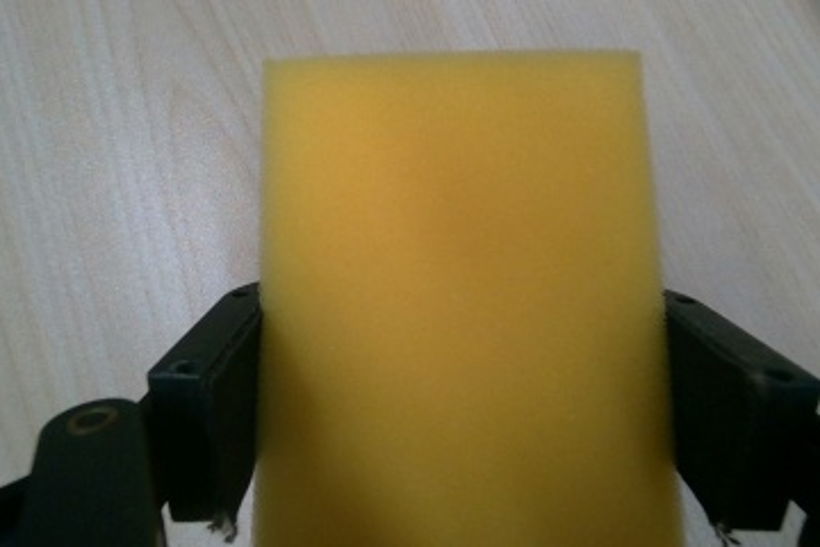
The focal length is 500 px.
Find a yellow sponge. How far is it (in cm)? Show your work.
Position in the image: (468, 420)
Edge pixels: (263, 299), (659, 299)
Size in the image = 659 - 263 = 396 px
Actual size: about 6.7 cm
Distance = focal length * actual size / size in the image = 500 * 6.7 / 396 = 8.5 cm
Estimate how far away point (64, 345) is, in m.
0.114
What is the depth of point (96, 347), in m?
0.114
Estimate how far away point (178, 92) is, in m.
0.124
